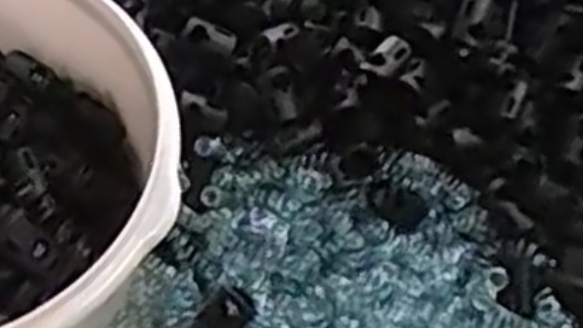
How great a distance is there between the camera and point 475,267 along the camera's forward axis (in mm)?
332

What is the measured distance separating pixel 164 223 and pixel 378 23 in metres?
0.12

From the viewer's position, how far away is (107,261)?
27.1cm

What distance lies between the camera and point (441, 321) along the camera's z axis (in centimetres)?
32.1

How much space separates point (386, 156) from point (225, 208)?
0.06 meters

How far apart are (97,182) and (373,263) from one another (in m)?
0.10

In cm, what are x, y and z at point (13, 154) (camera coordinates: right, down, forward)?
(-9.1, -0.3, 31.3)

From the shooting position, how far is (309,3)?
1.193 feet

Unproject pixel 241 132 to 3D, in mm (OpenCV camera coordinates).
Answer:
(-18, -11, 352)

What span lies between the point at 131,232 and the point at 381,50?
11.8 centimetres

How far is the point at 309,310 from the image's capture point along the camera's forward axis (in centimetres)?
32.4

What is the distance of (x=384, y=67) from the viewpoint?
342mm

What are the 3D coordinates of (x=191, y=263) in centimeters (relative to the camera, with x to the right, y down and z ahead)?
(-3.5, 3.4, 33.6)

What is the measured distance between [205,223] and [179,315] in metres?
0.03

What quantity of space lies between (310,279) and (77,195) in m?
0.08

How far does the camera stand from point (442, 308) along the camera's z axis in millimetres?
323

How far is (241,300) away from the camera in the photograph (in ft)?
1.04

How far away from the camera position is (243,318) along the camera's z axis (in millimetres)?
316
